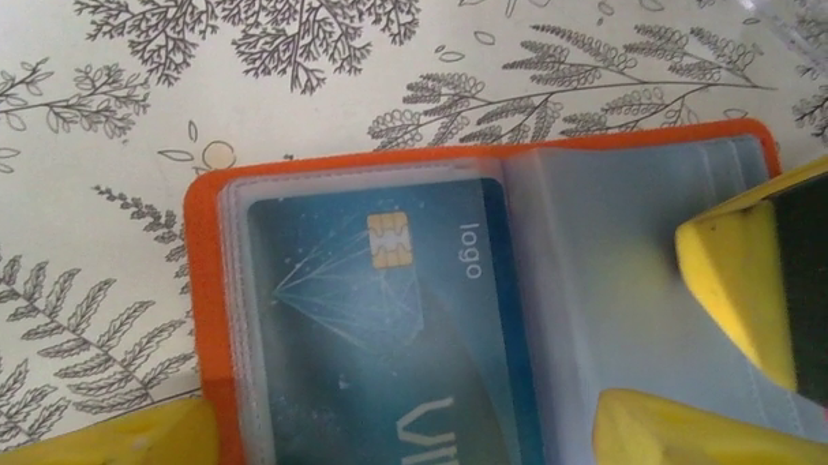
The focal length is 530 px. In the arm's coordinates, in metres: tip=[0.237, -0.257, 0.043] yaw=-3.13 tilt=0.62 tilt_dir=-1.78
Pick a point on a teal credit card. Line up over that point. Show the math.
Teal credit card: pixel (408, 443)
Going straight down, the gripper lands at: (393, 403)
Gap right in the picture ≈ 0.003 m
Gap up in the picture ≈ -0.008 m
Picture right, in the arm's axes = (cos(yaw), sin(yaw)) = (cos(-3.13), sin(-3.13)) = (-1.000, -0.012)
Picture up, in the arm's axes = (-sin(yaw), cos(yaw)) = (0.012, -1.000)
Move = gap right * picture right + gap up * picture up = 0.003 * (-1.000, -0.012) + (-0.008) * (0.012, -1.000) = (-0.003, 0.008) m
Goal = tip + move = (0.237, -0.257) + (-0.003, 0.008) = (0.234, -0.249) m
Length of the move = sqrt((-0.003)^2 + 0.008^2) = 0.009 m
Lined up already (within 0.02 m)? 0.009 < 0.02, so yes
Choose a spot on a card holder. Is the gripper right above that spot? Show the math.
Card holder: pixel (438, 419)
Going straight down, the gripper lands at: (393, 403)
Gap right in the picture ≈ 0.009 m
Gap up in the picture ≈ -0.003 m
Picture right, in the arm's axes = (cos(yaw), sin(yaw)) = (cos(-3.13), sin(-3.13)) = (-1.000, -0.012)
Picture up, in the arm's axes = (-sin(yaw), cos(yaw)) = (0.012, -1.000)
Move = gap right * picture right + gap up * picture up = 0.009 * (-1.000, -0.012) + (-0.003) * (0.012, -1.000) = (-0.009, 0.003) m
Goal = tip + move = (0.237, -0.257) + (-0.009, 0.003) = (0.228, -0.254) m
Length of the move = sqrt((-0.009)^2 + 0.003^2) = 0.009 m
Lined up (within 0.02 m)? 0.009 < 0.02, so yes
